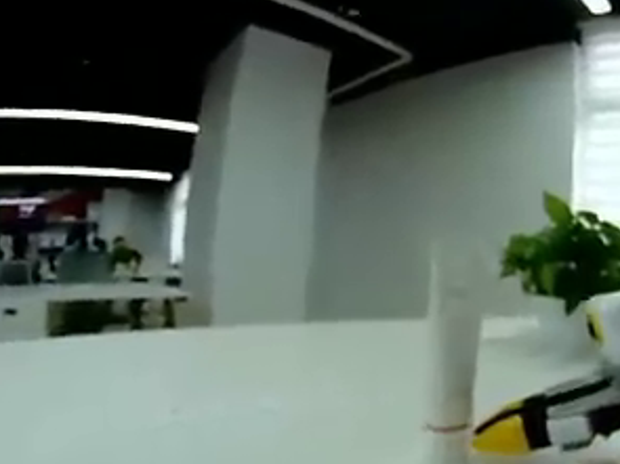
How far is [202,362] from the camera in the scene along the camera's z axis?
0.67 metres

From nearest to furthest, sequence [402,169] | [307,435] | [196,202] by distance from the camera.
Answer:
[307,435] < [196,202] < [402,169]

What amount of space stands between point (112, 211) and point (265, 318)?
121.96 inches

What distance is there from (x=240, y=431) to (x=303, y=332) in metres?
0.65

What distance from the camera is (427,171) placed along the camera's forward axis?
10.563 feet

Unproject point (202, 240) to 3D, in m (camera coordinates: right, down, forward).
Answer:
(-0.708, 0.030, 2.900)

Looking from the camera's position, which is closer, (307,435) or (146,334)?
(307,435)

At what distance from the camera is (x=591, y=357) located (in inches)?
30.72

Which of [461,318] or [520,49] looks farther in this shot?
[520,49]

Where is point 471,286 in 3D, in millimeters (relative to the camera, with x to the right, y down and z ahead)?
(124, 40, 325)

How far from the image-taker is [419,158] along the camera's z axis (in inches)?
130.03

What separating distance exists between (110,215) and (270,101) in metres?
2.95

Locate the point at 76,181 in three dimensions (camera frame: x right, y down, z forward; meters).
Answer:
(-2.775, -0.746, 4.775)

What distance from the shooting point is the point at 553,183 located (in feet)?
7.74

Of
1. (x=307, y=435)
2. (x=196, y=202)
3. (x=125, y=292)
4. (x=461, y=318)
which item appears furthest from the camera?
(x=196, y=202)

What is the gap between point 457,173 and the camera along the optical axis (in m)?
2.98

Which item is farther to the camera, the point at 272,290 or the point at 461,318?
the point at 272,290

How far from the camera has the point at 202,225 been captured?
2916 mm

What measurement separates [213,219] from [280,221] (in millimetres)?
458

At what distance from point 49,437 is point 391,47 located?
334.8 centimetres

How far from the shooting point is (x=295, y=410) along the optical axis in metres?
0.46

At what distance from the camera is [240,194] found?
2.85 meters

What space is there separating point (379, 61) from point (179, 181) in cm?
300.2
